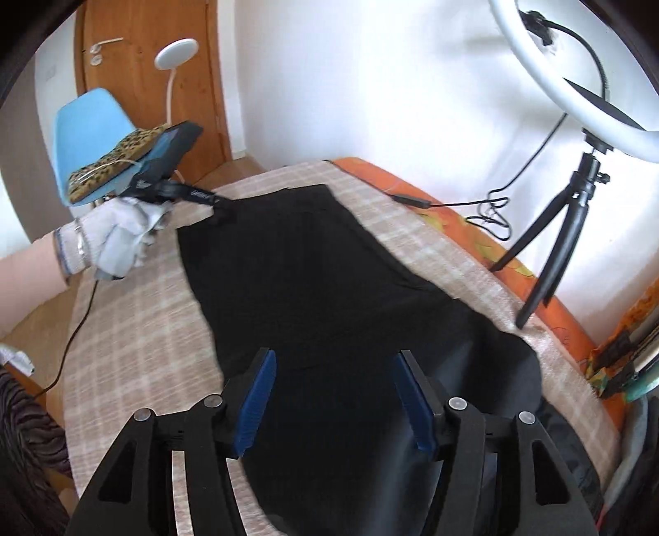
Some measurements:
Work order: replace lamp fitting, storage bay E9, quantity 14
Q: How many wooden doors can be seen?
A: One door
Q: How much further away from here is point (319, 76) than point (451, 180)? In mm, please. Just the number.
A: 148
Q: Let me know the depth of the point at pixel (338, 297). In mm, please. Just the number.
A: 248
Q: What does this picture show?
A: A black piece of fabric lies on a table with a checked cover, with black gripper jaws in the foreground, a gloved hand holding a black device on the left, and a ring light on a tripod on the right.
Q: Estimate the true distance between the point at pixel (338, 297) and point (451, 180). In mm, please. Just the number.
A: 298
Q: Depth-wise, how much farther is point (275, 195) than point (517, 171)? In mm, please. Just the number.
A: 137
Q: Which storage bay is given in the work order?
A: Bay E9
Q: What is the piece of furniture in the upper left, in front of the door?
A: It is a light blue chair.
